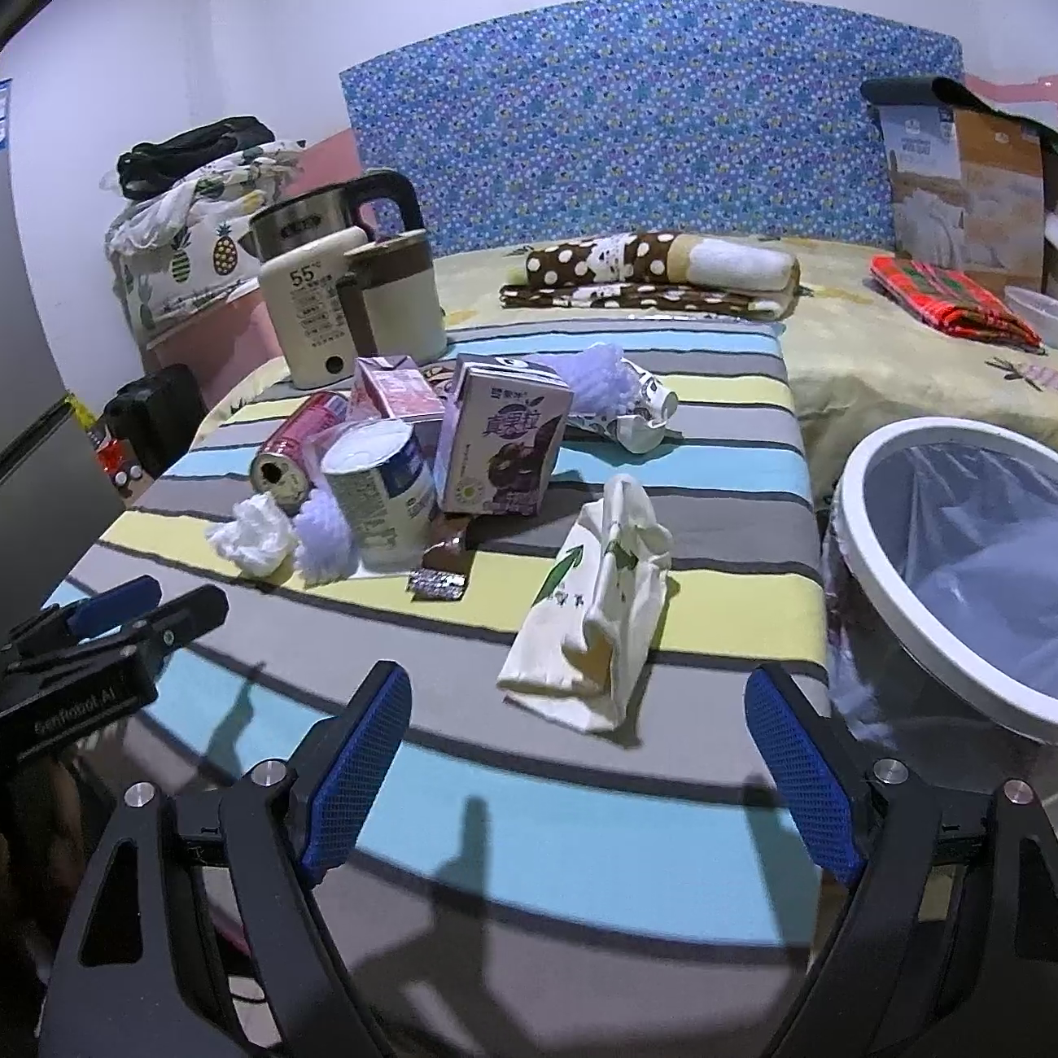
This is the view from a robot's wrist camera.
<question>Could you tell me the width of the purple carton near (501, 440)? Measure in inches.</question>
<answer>Around 2.2 in across.</answer>
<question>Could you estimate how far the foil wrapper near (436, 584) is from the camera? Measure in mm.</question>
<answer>It's about 222 mm away.</answer>
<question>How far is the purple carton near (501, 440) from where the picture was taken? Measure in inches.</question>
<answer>About 8.9 in.</answer>
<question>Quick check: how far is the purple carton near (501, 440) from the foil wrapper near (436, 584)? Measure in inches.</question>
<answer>Roughly 2.8 in in a straight line.</answer>
